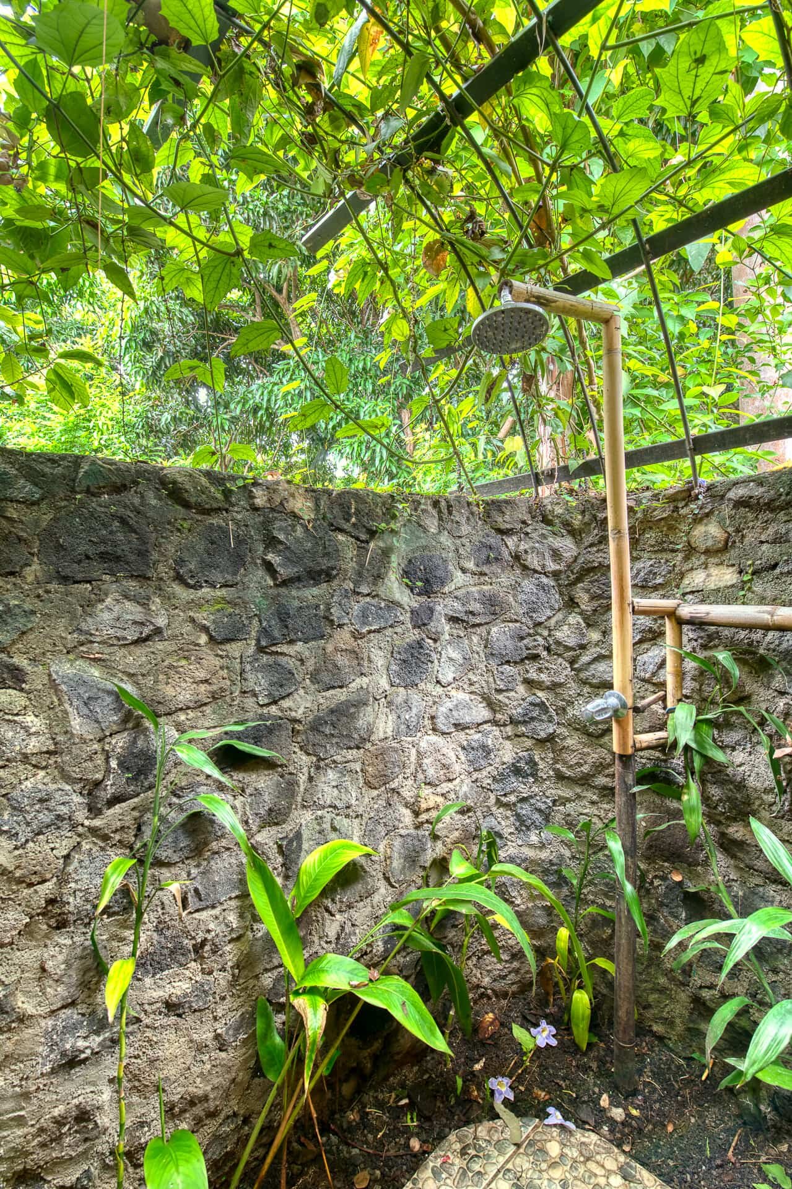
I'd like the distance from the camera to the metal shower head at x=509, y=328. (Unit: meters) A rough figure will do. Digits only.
1.60
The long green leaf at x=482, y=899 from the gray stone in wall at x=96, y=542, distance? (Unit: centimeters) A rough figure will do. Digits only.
130
